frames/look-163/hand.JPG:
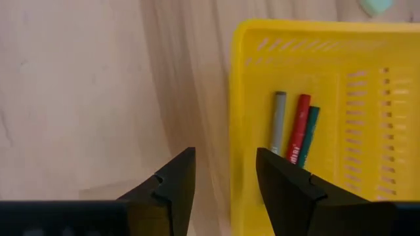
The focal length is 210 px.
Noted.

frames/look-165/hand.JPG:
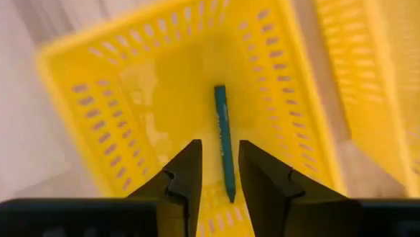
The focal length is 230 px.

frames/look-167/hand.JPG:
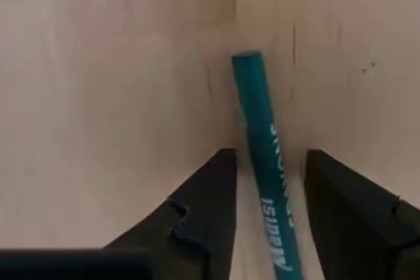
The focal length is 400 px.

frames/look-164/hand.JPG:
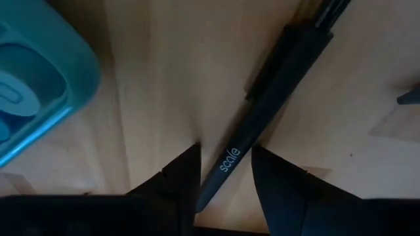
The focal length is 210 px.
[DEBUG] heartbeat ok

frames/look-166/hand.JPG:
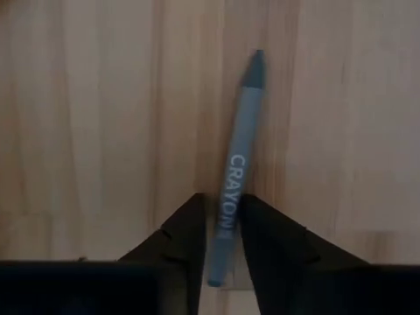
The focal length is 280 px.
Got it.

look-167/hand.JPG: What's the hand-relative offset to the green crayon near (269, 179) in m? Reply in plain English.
The fingertips need to go 0.003 m left, 0.001 m down and 0.006 m back.
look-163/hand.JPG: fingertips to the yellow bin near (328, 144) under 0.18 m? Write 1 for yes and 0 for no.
1
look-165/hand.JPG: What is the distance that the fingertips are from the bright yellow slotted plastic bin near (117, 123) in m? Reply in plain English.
About 0.068 m.
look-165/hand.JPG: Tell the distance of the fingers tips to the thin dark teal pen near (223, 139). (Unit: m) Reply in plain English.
The gap is 0.052 m.
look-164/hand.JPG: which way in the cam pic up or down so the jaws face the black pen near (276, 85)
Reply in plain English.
Up in the wrist-cam view.
